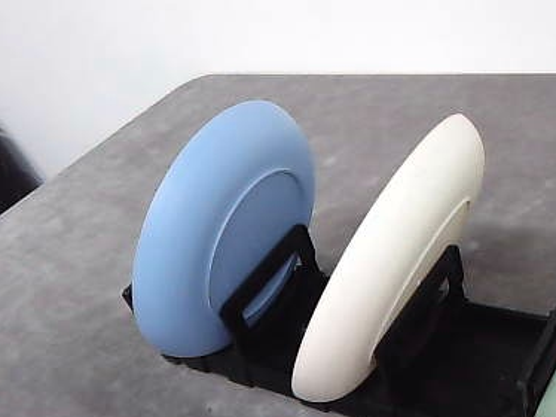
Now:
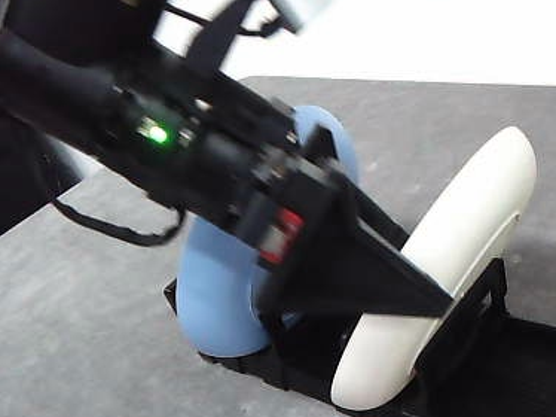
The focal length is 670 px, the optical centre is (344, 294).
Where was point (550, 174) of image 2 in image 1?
[505, 161]
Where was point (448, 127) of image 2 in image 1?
[404, 118]
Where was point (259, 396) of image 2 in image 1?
[224, 395]
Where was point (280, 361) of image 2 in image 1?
[243, 358]
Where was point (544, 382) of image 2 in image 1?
[504, 364]
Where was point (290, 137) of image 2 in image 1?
moved
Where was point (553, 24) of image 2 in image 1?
[502, 12]
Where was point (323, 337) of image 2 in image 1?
[286, 332]
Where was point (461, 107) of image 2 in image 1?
[416, 98]
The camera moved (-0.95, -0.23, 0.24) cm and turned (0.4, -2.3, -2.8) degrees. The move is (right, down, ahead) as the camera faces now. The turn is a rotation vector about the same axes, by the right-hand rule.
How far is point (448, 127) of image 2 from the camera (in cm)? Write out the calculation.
Match in image 1: (404, 118)
Lens distortion: small
Corrected for the turn = (404, 118) rotated by (-0.4, 2.3, 2.8) degrees = (440, 126)
Disparity in x = 440 - 448 = -8 px, too small to triangulate
Estimated depth ≈ 75.8 cm
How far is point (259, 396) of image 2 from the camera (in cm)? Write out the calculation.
Match in image 1: (224, 395)
Lens distortion: small
Corrected for the turn = (224, 395) rotated by (-0.4, 2.3, 2.8) degrees = (247, 394)
Disparity in x = 247 - 259 = -12 px
Pixels from centre = 247 - 344 = -97 px
Depth = (focal length * move right - pixels from centre * move ahead) / disparity = (670 * (-0.95) - (-97) * 0.24) / (-12) = (-636.5 - (-23.28)) / (-12) = -613.22 / (-12) = 51.1 cm
